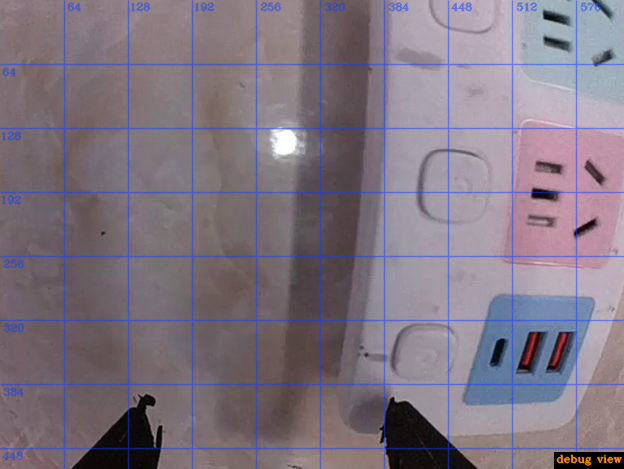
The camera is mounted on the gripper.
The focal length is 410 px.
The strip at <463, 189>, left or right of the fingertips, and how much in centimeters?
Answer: 4.2 centimetres to the right
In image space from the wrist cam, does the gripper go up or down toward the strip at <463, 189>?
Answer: Up
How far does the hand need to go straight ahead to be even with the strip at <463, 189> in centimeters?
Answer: 1.4 centimetres
